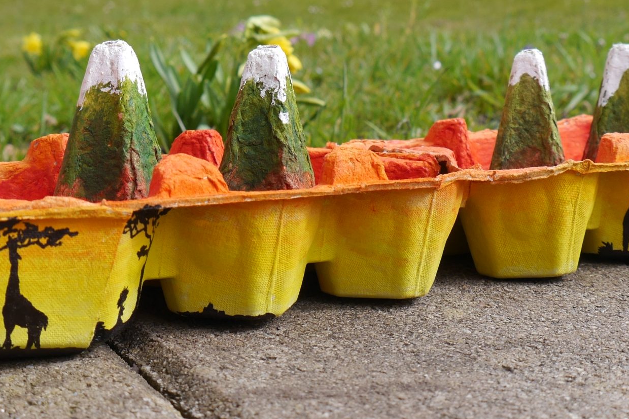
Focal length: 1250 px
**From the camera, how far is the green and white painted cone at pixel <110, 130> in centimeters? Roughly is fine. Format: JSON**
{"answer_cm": 36}

